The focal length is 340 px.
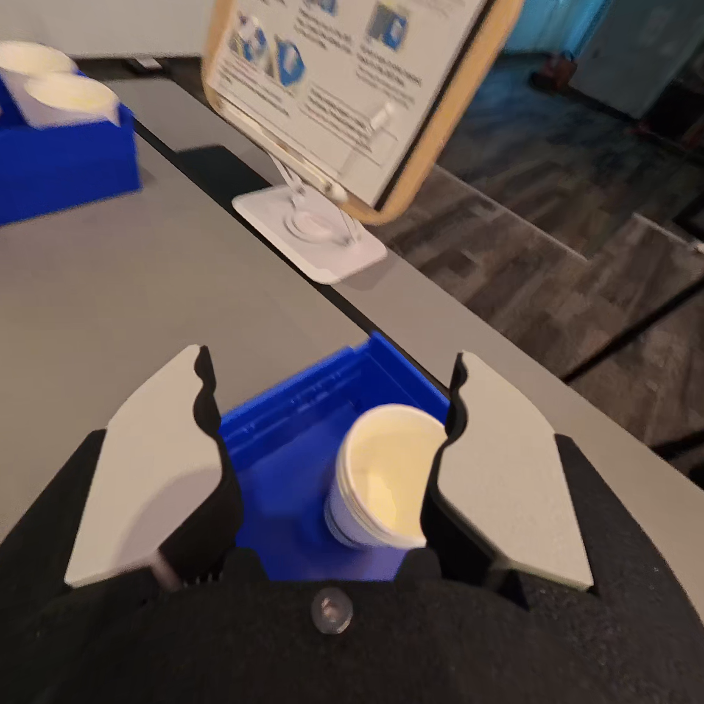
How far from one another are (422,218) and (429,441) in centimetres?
220.1

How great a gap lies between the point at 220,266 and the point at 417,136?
0.938ft

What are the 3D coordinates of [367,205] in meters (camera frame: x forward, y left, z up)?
(0.384, -0.015, 0.157)

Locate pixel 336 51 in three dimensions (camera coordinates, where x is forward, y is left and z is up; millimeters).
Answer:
(364, 18, 300)

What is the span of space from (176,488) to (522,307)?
2060 mm

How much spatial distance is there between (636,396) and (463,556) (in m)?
2.087

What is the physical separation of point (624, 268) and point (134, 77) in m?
3.609

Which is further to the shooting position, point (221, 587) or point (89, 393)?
point (89, 393)

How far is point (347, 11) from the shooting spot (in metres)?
0.349

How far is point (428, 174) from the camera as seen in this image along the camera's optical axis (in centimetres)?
264.1

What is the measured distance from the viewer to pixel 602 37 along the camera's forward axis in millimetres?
4740

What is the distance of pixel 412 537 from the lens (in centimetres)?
19.9

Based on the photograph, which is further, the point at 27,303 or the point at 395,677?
the point at 27,303

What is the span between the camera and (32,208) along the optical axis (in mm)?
420

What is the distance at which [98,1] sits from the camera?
7.109ft

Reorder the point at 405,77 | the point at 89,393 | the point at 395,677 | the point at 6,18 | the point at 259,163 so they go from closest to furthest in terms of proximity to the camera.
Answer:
the point at 395,677 → the point at 89,393 → the point at 405,77 → the point at 259,163 → the point at 6,18

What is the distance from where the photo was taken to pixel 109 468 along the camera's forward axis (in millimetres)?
69

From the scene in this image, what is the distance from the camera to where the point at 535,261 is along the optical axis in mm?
2239

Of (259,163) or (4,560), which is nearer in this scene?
(4,560)

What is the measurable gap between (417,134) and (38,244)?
45.6 centimetres

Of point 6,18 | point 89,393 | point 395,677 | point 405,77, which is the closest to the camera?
point 395,677

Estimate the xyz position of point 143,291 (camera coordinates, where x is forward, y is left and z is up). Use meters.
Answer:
(0.407, 0.256, 0.073)

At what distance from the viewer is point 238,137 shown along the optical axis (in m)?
0.692
